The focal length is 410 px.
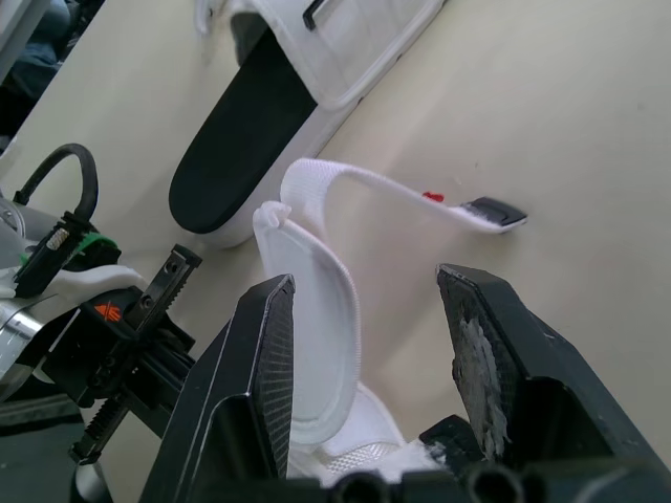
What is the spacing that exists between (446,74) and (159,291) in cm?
17.4

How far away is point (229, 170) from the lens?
243 millimetres

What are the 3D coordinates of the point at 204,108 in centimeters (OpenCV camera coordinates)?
(-9.9, -11.5, 31.0)

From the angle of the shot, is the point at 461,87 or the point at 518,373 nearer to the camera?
the point at 518,373

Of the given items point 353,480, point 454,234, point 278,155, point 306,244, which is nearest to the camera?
point 353,480

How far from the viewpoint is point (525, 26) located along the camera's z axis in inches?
7.39

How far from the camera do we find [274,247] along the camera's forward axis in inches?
5.62

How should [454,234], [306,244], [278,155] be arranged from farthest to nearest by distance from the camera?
[278,155] → [454,234] → [306,244]

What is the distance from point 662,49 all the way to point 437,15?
0.11 m

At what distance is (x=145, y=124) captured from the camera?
0.35 metres

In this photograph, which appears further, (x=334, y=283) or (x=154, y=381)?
(x=154, y=381)

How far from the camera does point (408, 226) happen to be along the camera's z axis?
18.7cm

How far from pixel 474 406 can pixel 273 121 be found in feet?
0.66

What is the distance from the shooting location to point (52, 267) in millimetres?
164

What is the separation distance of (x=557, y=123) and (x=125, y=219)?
29.8 cm

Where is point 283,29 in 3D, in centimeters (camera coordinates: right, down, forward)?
(-2.6, -11.6, 20.4)

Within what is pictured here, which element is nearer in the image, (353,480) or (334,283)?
(353,480)

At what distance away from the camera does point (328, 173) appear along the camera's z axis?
0.14 meters

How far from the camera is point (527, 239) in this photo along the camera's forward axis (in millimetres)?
157

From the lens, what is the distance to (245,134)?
0.24 meters

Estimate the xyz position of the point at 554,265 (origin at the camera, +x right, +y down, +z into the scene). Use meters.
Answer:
(0.082, 0.003, 0.150)

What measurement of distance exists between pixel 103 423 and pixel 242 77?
0.705 ft

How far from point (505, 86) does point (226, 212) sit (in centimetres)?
16.0
